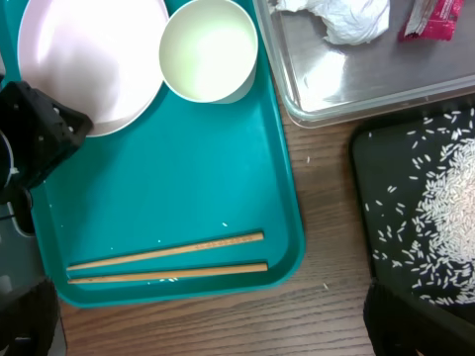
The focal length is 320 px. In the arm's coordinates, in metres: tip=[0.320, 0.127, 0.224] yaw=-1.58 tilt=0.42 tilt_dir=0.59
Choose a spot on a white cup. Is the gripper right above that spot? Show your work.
White cup: pixel (209, 43)
Spot straight below the gripper: (268, 192)
Offset right in the image: about -0.052 m
Offset up in the image: about 0.138 m
Image right, in the arm's axes = (cos(yaw), sin(yaw)) = (cos(-1.58), sin(-1.58)) = (-0.009, -1.000)
Image up, in the arm's axes = (-sin(yaw), cos(yaw)) = (1.000, -0.009)
Move = offset right * image right + offset up * image up = -0.052 * (-0.009, -1.000) + 0.138 * (1.000, -0.009) = (0.138, 0.051) m
New position = tip + move = (0.320, 0.127) + (0.138, 0.051) = (0.458, 0.178) m
Length of the move = sqrt(0.138^2 + 0.051^2) = 0.147 m
Lined up (within 0.02 m)? 0.147 >= 0.02, so no
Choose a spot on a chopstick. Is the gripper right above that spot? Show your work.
Chopstick: pixel (237, 240)
Spot straight below the gripper: (268, 192)
Offset right in the image: about -0.030 m
Offset up in the image: about -0.051 m
Image right, in the arm's axes = (cos(yaw), sin(yaw)) = (cos(-1.58), sin(-1.58)) = (-0.009, -1.000)
Image up, in the arm's axes = (-sin(yaw), cos(yaw)) = (1.000, -0.009)
Move = offset right * image right + offset up * image up = -0.030 * (-0.009, -1.000) + (-0.051) * (1.000, -0.009) = (-0.051, 0.030) m
New position = tip + move = (0.320, 0.127) + (-0.051, 0.030) = (0.269, 0.157) m
Length of the move = sqrt((-0.051)^2 + 0.030^2) = 0.059 m
Lined up (within 0.02 m)? 0.059 >= 0.02, so no
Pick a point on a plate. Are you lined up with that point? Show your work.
Plate: pixel (88, 43)
Spot straight below the gripper: (268, 192)
Offset right in the image: about -0.201 m
Offset up in the image: about 0.160 m
Image right, in the arm's axes = (cos(yaw), sin(yaw)) = (cos(-1.58), sin(-1.58)) = (-0.009, -1.000)
Image up, in the arm's axes = (-sin(yaw), cos(yaw)) = (1.000, -0.009)
Move = offset right * image right + offset up * image up = -0.201 * (-0.009, -1.000) + 0.160 * (1.000, -0.009) = (0.162, 0.200) m
New position = tip + move = (0.320, 0.127) + (0.162, 0.200) = (0.482, 0.327) m
Length of the move = sqrt(0.162^2 + 0.200^2) = 0.257 m
Lined up (within 0.02 m)? 0.257 >= 0.02, so no
